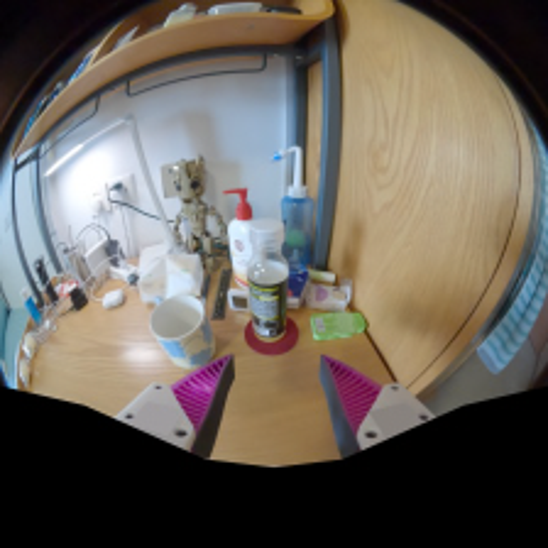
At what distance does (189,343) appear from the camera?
24.1 centimetres

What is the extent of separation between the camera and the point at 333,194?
1.201 feet

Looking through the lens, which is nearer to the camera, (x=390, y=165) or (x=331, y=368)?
(x=331, y=368)

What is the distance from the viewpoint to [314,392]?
0.821 feet

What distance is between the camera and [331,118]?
0.279 meters

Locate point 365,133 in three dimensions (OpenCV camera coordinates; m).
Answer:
(0.132, -0.204, 0.242)

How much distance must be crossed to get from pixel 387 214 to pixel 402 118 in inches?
5.27

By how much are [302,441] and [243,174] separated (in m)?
0.566

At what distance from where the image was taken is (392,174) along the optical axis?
219 mm

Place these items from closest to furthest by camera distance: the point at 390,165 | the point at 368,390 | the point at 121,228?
the point at 368,390 < the point at 390,165 < the point at 121,228

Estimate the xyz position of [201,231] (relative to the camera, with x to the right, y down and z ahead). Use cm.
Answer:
(-15.6, -8.8, 42.9)

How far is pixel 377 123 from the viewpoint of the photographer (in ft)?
0.685

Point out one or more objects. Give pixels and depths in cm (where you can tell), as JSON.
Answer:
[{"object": "white pump bottle", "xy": [243, 240], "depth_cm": 34.7}, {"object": "wooden shelf", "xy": [170, 42]}, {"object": "dark cylindrical can", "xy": [267, 302], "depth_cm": 26.4}, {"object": "red coaster", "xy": [272, 346], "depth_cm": 31.4}, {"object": "wall socket", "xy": [111, 192], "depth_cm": 42.2}, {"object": "white cup", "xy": [179, 324], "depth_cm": 29.9}]

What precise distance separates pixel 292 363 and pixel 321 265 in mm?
233

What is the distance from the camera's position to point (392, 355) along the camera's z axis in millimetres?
264

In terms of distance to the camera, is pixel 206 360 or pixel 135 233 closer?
pixel 206 360

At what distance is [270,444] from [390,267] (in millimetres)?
275

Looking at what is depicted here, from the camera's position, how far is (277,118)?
439mm
